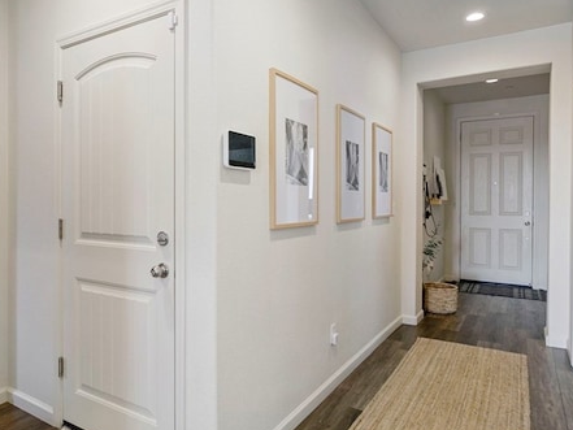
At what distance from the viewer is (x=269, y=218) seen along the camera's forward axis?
2025 millimetres

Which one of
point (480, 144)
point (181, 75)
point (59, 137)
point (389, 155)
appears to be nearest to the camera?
point (181, 75)

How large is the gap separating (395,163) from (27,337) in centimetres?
332

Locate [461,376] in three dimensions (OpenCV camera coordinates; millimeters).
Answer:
(1204, 1123, 3070)

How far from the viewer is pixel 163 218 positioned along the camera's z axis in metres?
1.77

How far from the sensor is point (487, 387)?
2.89 meters

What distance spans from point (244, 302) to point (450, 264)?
18.6ft

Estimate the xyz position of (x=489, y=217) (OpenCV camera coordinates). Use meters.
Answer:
(2.96, 0.05, 6.62)

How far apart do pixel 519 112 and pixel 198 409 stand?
20.7 ft

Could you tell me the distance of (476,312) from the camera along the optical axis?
192 inches

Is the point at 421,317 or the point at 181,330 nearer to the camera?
the point at 181,330

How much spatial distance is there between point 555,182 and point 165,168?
346 cm

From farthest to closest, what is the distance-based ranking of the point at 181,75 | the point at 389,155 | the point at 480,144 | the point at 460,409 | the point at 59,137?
1. the point at 480,144
2. the point at 389,155
3. the point at 460,409
4. the point at 59,137
5. the point at 181,75

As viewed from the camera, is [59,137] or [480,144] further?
[480,144]

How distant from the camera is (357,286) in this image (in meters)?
3.18

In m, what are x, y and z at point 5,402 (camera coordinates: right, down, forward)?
(-1.69, 1.13, 2.34)

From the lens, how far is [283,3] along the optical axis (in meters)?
2.17

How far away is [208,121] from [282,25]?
2.67 feet

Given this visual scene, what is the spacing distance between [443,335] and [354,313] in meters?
1.33

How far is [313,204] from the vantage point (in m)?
2.44

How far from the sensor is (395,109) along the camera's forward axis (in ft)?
13.6

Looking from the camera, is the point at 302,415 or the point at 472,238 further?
the point at 472,238

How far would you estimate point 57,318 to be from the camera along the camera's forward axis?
6.96 feet
